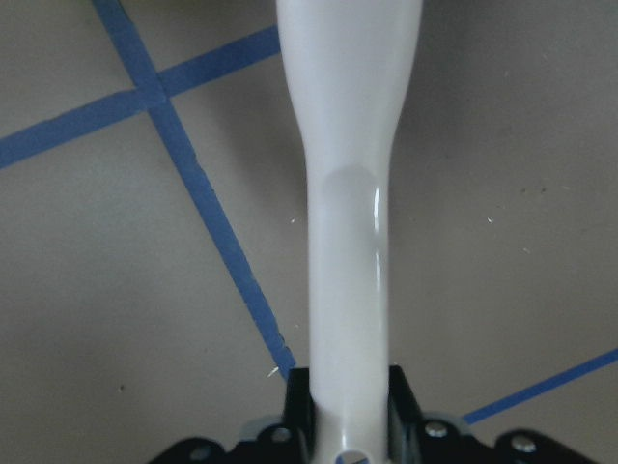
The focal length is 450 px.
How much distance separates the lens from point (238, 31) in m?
0.171

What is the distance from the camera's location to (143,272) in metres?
0.201

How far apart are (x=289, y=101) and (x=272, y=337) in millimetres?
115

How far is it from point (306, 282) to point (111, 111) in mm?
113

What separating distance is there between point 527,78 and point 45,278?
229mm

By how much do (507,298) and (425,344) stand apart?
51mm

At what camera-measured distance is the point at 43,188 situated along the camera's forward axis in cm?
18.0

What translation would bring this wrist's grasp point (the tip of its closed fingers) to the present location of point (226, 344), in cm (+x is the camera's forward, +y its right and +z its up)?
(6.3, -5.4, 0.2)

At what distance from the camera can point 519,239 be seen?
231mm

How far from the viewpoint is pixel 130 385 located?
0.731 feet

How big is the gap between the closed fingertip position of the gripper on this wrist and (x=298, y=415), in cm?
3.9

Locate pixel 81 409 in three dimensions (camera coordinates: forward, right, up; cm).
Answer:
(22.3, -11.4, -8.8)

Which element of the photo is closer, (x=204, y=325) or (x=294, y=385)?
(x=294, y=385)

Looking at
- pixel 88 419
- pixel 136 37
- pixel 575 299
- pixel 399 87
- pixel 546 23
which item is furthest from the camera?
pixel 575 299

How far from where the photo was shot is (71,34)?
0.529ft

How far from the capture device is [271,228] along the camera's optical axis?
204 millimetres

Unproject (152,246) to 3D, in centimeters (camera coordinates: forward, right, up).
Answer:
(19.7, -7.0, -0.5)

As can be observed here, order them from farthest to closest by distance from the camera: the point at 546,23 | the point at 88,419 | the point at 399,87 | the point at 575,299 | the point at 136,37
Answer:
the point at 575,299 → the point at 88,419 → the point at 546,23 → the point at 136,37 → the point at 399,87

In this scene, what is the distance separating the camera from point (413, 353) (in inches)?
9.73

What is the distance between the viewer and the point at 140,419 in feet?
0.761

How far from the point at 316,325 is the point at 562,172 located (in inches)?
6.30

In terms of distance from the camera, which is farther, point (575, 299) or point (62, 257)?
point (575, 299)

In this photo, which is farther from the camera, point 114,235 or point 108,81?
point 114,235

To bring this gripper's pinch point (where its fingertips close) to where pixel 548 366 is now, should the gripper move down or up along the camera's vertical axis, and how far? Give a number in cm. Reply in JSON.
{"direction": "down", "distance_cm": 2.3}

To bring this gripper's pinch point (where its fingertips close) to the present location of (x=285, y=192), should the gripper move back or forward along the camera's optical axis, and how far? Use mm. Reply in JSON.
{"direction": "forward", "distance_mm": 38}

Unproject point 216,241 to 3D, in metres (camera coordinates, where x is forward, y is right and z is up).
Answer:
(0.202, -0.042, -0.003)

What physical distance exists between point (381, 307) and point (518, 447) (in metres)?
0.048
